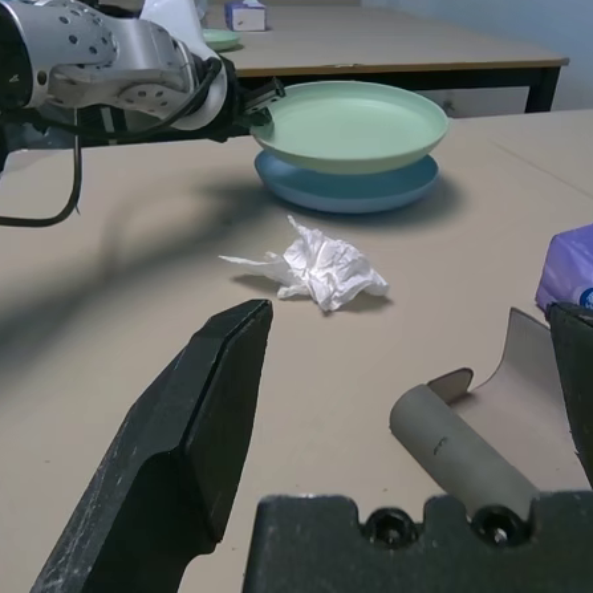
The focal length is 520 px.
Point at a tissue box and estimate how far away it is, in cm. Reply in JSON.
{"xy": [246, 15], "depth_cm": 138.6}
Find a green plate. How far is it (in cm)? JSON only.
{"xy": [330, 128], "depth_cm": 53.2}
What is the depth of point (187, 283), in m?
0.372
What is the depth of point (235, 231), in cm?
44.2
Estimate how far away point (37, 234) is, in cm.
41.3
